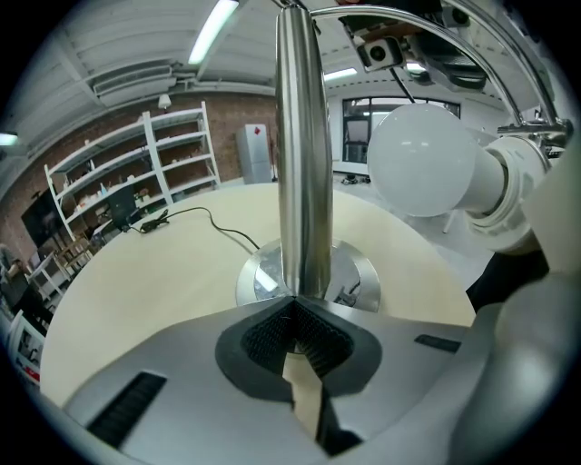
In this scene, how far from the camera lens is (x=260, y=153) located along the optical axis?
2794 millimetres

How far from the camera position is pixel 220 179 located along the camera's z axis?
292.4cm

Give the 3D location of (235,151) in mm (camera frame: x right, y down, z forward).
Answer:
(-1395, -1905, 2902)

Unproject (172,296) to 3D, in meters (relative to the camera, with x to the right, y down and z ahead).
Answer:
(-0.157, 0.088, 0.134)

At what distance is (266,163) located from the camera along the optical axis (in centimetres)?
301.2

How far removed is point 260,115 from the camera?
2.908 m

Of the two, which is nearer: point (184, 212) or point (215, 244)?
point (215, 244)

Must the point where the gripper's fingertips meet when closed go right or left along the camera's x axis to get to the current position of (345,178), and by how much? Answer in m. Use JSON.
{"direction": "right", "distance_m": 1.336}

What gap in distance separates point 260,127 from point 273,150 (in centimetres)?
107.4

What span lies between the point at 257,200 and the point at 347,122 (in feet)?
16.597

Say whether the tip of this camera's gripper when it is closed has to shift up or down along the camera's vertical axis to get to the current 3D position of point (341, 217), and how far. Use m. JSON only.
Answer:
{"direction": "up", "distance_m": 0.079}

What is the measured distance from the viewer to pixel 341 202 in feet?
1.147

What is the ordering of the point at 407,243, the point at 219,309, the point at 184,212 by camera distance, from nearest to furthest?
the point at 219,309, the point at 407,243, the point at 184,212

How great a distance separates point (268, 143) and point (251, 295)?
414.6 cm

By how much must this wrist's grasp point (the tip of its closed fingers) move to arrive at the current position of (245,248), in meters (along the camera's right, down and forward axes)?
(-0.084, -0.024, 0.100)

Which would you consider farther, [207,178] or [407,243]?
[207,178]

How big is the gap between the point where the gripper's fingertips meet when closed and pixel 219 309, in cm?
9.4

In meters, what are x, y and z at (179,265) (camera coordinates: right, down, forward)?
(-0.186, 0.059, 0.182)

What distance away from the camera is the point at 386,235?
21.2 centimetres

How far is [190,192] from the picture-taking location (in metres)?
2.505

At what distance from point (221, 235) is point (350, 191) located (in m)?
3.068

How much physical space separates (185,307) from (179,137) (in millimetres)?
2745

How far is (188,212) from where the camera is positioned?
0.383m

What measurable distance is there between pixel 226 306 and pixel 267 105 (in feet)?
14.598

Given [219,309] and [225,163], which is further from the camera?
[225,163]

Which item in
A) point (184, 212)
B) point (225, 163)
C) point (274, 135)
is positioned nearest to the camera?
point (184, 212)

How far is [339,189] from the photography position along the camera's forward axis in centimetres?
298.3
